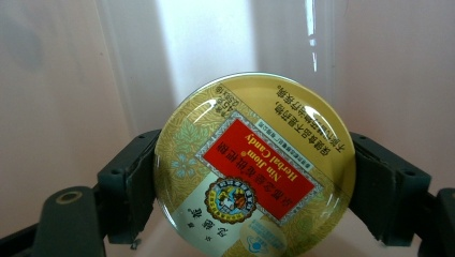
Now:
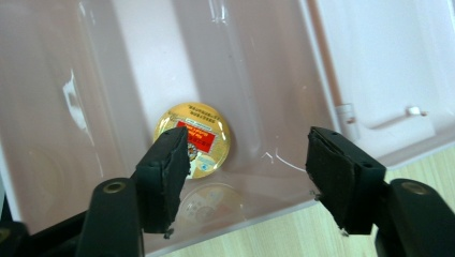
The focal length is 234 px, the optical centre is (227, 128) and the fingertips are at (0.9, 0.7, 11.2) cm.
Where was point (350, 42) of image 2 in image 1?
out of view
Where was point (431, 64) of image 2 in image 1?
out of view
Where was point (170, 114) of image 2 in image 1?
[220, 92]
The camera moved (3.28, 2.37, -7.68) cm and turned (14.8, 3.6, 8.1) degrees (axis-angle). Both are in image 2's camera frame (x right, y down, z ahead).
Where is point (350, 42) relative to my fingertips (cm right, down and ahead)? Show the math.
In image 1: out of view, so can't triangulate
Depth ≈ 16.0 cm
Right of the camera = (x − centre x) × depth ÷ focal length = (350 − 227) × 16.0 ÷ 234 = 8.4 cm
Down from the camera = (y − centre y) × depth ÷ focal length = (42 − 128) × 16.0 ÷ 234 = -5.9 cm
From the fingertips = (right, down, depth) − fingertips = (8.4, -5.9, 16.0) − (0.9, 0.7, 11.2) = (7.5, -6.6, 4.8) cm
Would the fingertips close on that exact spot? no
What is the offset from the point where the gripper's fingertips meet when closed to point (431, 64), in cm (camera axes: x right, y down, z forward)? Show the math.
In image 1: out of view, so can't triangulate
Depth ≈ 18.3 cm
Right of the camera ≈ 16.2 cm
Down from the camera ≈ -5.0 cm
From the fingertips = (right, down, depth) − fingertips = (16.2, -5.0, 18.3) − (0.9, 0.7, 11.2) = (15.3, -5.7, 7.1) cm
Would the fingertips close on that exact spot? no
